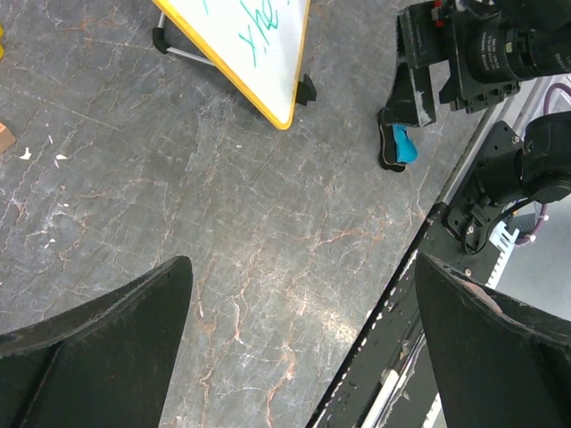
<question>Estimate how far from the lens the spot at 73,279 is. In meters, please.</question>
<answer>0.328 metres</answer>
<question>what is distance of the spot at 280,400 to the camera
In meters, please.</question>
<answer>0.368 metres</answer>
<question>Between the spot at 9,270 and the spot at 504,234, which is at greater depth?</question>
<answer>the spot at 504,234</answer>
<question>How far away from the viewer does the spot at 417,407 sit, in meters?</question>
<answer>0.413 metres</answer>
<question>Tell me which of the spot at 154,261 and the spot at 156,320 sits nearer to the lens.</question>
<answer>the spot at 156,320</answer>
